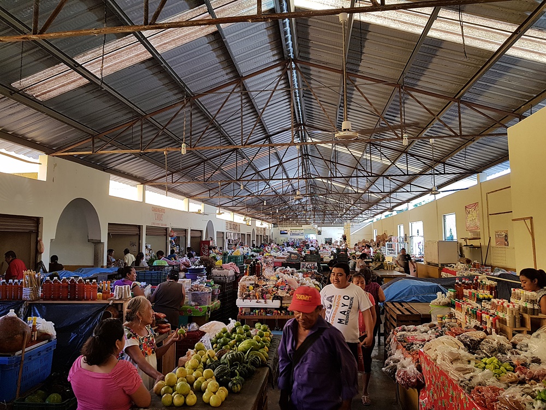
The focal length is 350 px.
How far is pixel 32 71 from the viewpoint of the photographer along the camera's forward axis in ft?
20.8

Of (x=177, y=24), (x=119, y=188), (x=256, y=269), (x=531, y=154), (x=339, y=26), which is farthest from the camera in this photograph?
(x=119, y=188)

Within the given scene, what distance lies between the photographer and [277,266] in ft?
38.7

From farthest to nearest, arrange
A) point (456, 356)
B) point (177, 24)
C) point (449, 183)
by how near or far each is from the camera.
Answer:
1. point (449, 183)
2. point (177, 24)
3. point (456, 356)

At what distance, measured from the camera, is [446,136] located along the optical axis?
8.21m

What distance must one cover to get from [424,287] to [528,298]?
12.8 ft

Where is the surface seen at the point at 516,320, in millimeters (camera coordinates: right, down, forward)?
(2367, 1124, 3361)

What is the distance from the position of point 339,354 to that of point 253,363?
96 cm

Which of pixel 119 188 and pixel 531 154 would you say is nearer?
pixel 531 154

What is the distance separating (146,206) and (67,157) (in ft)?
15.6

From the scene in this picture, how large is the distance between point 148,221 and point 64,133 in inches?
253

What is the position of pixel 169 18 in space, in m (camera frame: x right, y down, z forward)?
(-1.85, -3.33, 6.18)

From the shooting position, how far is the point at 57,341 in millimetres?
4562

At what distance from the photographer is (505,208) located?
998 cm

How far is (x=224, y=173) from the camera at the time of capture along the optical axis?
17.1 meters

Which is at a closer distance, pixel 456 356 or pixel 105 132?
pixel 456 356

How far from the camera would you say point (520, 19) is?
5.25m

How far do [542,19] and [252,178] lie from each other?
16856mm

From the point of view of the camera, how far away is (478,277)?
4.73m

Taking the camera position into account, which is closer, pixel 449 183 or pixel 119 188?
pixel 119 188

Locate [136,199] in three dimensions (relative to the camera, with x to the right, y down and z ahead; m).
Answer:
(-5.78, -0.22, 14.60)

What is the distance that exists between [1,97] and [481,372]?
8.72 metres

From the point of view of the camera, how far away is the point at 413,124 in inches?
400
